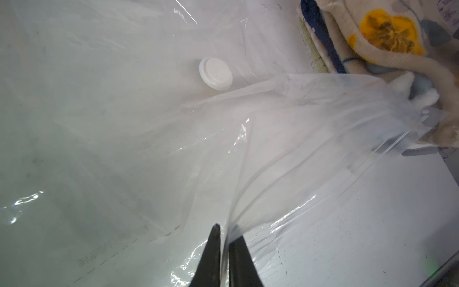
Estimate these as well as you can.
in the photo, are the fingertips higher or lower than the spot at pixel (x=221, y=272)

higher

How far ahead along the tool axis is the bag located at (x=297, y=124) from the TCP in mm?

215

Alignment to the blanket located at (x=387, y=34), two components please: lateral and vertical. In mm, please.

286 right, 118 up

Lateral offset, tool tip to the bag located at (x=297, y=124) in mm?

130 right

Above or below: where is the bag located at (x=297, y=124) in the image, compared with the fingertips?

above

